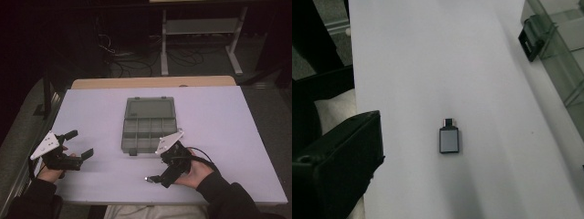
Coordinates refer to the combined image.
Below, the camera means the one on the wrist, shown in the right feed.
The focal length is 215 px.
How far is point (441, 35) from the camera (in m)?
0.21
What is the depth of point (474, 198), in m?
0.15
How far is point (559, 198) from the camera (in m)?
0.15
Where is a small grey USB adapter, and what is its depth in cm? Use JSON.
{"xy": [448, 140], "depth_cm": 15.9}
